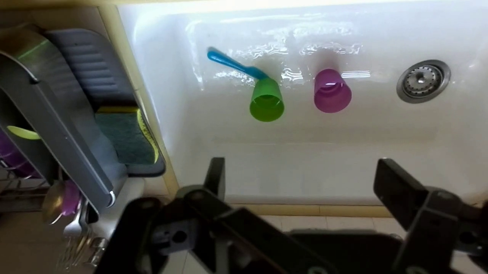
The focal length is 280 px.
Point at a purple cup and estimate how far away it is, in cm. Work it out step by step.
Pixel: (331, 93)
Endpoints: (314, 90), (350, 90)
Size in pixels = 350 - 314 = 36 px
Actual size ≈ 7.3 cm
Distance from the camera = focal length × actual size / size in pixels = 280 × 7.3 / 36 = 56.8 cm
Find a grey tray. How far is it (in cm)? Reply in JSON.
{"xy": [85, 61], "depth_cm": 42.4}
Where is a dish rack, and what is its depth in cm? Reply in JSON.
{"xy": [65, 133], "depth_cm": 38.9}
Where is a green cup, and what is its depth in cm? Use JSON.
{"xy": [267, 90], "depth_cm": 61.6}
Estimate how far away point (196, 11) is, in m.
0.463
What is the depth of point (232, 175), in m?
0.761
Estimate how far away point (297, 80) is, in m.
0.658
